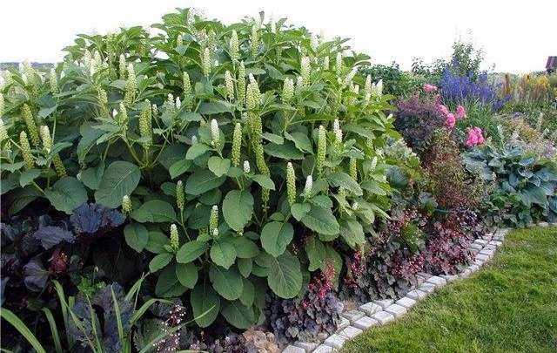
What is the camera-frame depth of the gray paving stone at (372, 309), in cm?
347.9
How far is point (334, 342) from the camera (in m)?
3.027
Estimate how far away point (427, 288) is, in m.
3.867
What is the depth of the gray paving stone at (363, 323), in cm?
329.5
